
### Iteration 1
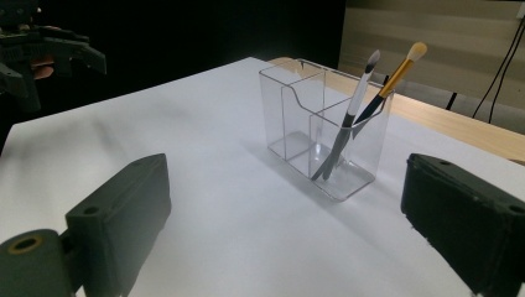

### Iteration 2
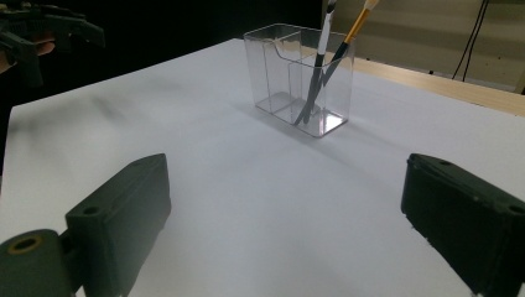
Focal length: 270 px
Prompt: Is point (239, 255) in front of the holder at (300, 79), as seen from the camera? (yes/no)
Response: Yes.

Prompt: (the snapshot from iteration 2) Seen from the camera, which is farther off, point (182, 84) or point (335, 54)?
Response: point (182, 84)

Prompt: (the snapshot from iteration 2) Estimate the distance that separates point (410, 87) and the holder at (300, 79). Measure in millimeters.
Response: 195

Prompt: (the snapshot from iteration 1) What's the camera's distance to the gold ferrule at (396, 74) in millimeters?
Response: 218

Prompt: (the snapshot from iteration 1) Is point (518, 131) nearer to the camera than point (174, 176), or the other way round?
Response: point (174, 176)

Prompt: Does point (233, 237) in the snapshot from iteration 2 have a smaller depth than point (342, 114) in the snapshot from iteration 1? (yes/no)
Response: Yes.

